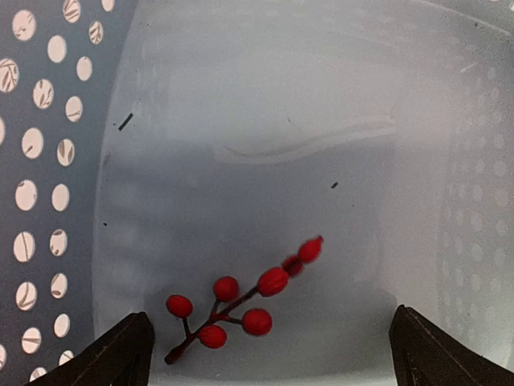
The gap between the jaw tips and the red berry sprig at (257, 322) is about 0.006 meters.
